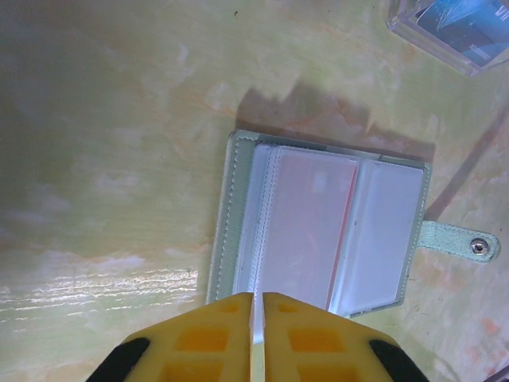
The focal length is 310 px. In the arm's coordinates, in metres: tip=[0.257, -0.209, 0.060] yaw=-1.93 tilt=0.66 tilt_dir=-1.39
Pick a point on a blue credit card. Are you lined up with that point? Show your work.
Blue credit card: at (472, 27)
Where the gripper would land if lowered vertically: (196, 241)
Offset right in the picture: about 0.167 m
Offset up in the picture: about 0.108 m
Picture right, in the arm's axes = (cos(yaw), sin(yaw)) = (cos(-1.93), sin(-1.93)) = (-0.352, -0.936)
Picture up, in the arm's axes = (-sin(yaw), cos(yaw)) = (0.936, -0.352)
Move = offset right * picture right + offset up * picture up = 0.167 * (-0.352, -0.936) + 0.108 * (0.936, -0.352) = (0.042, -0.194) m
Goal = tip + move = (0.257, -0.209) + (0.042, -0.194) = (0.299, -0.403) m
Distance to move = sqrt(0.042^2 + (-0.194)^2) = 0.198 m
Lined up (within 0.02 m)? 0.198 >= 0.02, so no
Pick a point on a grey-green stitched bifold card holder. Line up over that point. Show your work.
Grey-green stitched bifold card holder: at (320, 226)
Where the gripper would land if lowered vertically: (196, 241)
Offset right in the picture: about 0.063 m
Offset up in the picture: about -0.001 m
Picture right, in the arm's axes = (cos(yaw), sin(yaw)) = (cos(-1.93), sin(-1.93)) = (-0.352, -0.936)
Picture up, in the arm's axes = (-sin(yaw), cos(yaw)) = (0.936, -0.352)
Move = offset right * picture right + offset up * picture up = 0.063 * (-0.352, -0.936) + (-0.001) * (0.936, -0.352) = (-0.023, -0.059) m
Goal = tip + move = (0.257, -0.209) + (-0.023, -0.059) = (0.234, -0.268) m
Distance to move = sqrt((-0.023)^2 + (-0.059)^2) = 0.063 m
Lined up already (within 0.02 m)? 0.063 >= 0.02, so no
